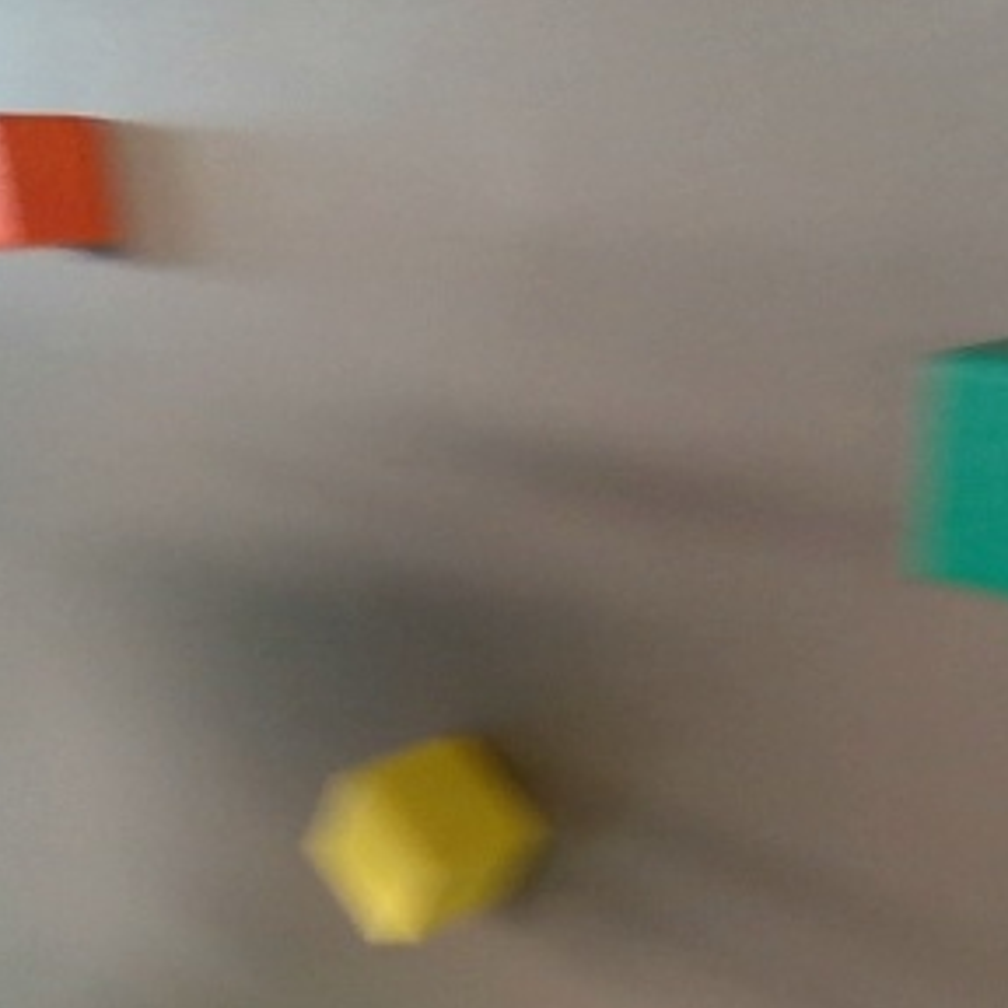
[request] To find the orange-red cube @ 15,176 in a copy of this photo rotated 180 degrees, should you look on the left or right?
A: left
B: right
[reply] B
[request] Using clock directions with 12 straight ahead, is the orange-red cube @ 15,176 nearer 3 o'clock or 9 o'clock for someone in front of the camera facing it?
A: 3 o'clock
B: 9 o'clock
[reply] A
